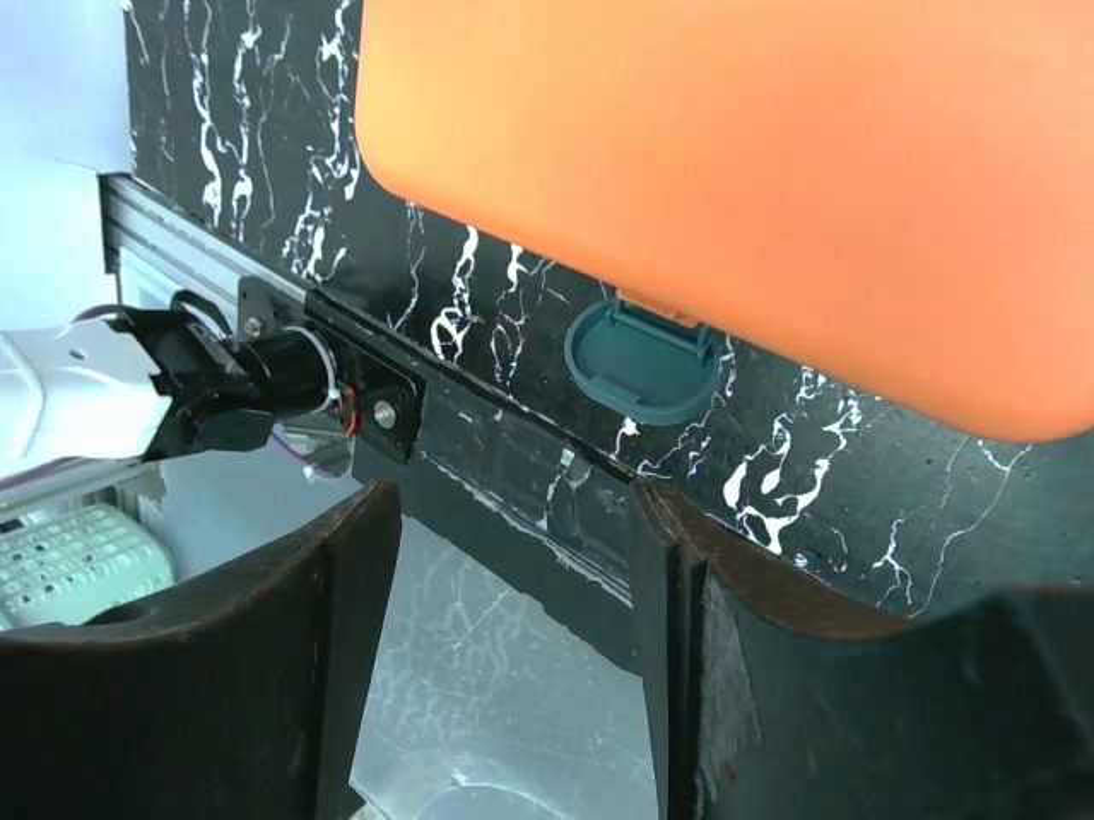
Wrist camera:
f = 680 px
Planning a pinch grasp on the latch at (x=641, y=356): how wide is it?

3.1 centimetres

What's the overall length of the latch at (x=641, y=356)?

4.8 centimetres

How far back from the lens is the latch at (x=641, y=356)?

20.3 centimetres

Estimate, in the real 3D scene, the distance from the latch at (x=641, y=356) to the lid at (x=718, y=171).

6.7 centimetres

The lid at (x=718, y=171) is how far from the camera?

14.7 centimetres

